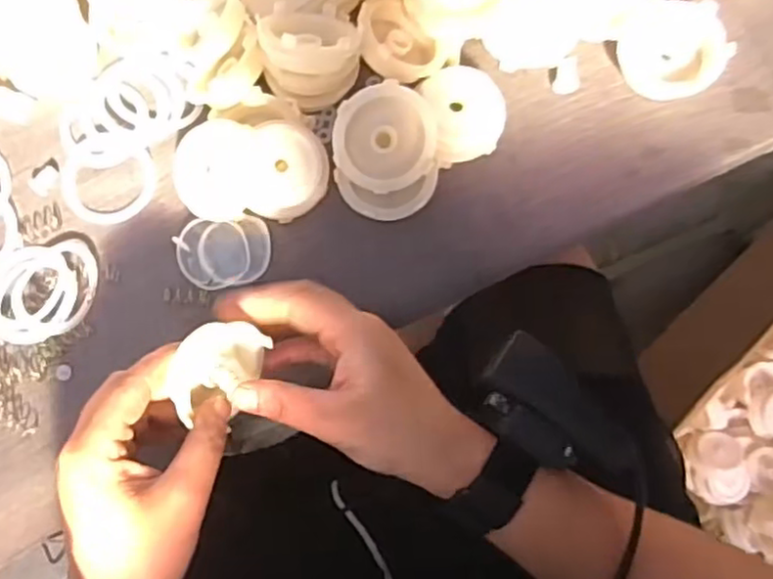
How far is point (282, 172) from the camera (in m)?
0.376
